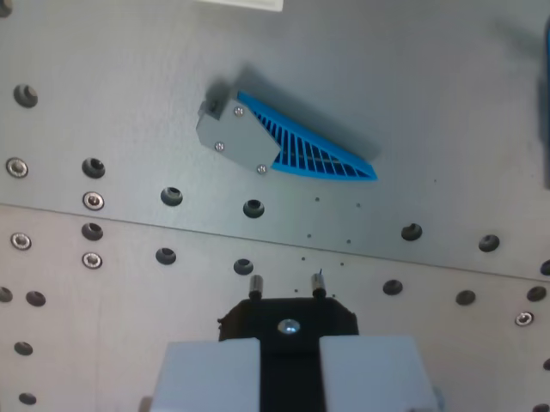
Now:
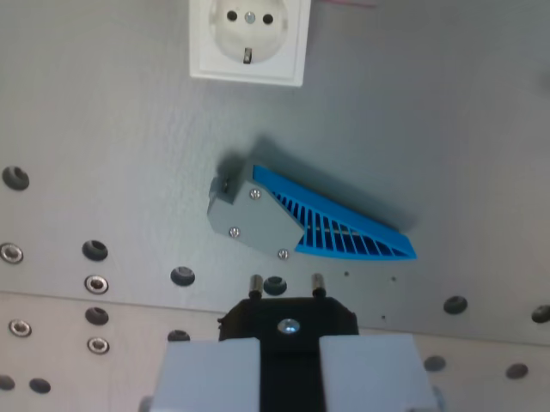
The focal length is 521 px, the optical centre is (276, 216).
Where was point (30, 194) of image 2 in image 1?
[37, 112]
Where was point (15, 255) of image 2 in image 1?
[20, 170]
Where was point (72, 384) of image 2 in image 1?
[66, 298]
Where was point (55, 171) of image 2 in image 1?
[61, 90]
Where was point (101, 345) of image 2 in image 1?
[95, 260]
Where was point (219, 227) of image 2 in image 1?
[206, 141]
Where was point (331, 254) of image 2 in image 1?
[303, 172]
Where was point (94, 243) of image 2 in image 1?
[92, 161]
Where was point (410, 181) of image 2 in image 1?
[375, 113]
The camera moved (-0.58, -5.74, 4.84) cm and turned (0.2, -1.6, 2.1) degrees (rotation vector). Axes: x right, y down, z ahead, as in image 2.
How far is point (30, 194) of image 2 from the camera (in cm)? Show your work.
In image 1: (37, 112)
Lens distortion: small
Corrected for the turn = (37, 112) rotated by (-0.2, 1.6, -2.1) degrees = (51, 124)
Disparity in y = 124 - 194 = -70 px
Pixels from centre = 124 - 216 = -92 px
Depth = (focal length * move down - pixels from centre * move ahead) / disparity = (521 * (-5.74) - (-92) * 4.84) / (-70) = (-2990.54 - (-445.28)) / (-70) = -2545.26 / (-70) = 36.4 cm
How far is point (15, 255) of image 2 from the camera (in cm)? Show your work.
In image 1: (20, 170)
Lens distortion: small
Corrected for the turn = (20, 170) rotated by (-0.2, 1.6, -2.1) degrees = (36, 181)
Disparity in y = 181 - 255 = -74 px
Pixels from centre = 181 - 216 = -35 px
Depth = (focal length * move down - pixels from centre * move ahead) / disparity = (521 * (-5.74) - (-35) * 4.84) / (-74) = (-2990.54 - (-169.4)) / (-74) = -2821.14 / (-74) = 38.1 cm
